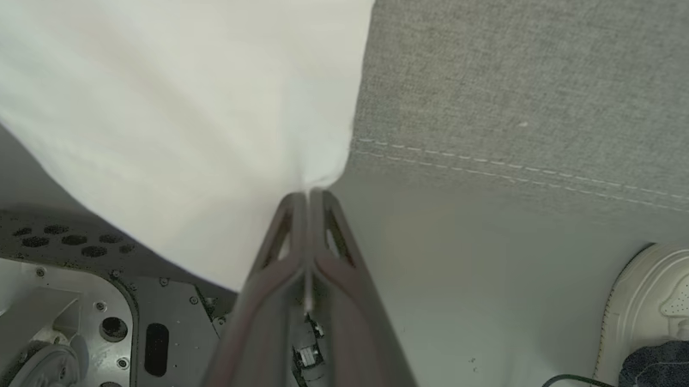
depth of the surface at (231, 55)
Roughly is fine. 11 cm
From where this photo was taken, how far away is the surface at (555, 93)? Roughly is fine. 15 cm
What's the depth to the surface at (503, 223)? Roughly is fine. 17 cm
Is it the case that the surface at (244, 36) is closer to the camera than the surface at (419, 51)? Reply YES or NO. YES
Give the depth of the surface at (631, 166) relative to the camera. Roughly is fine. 16 cm
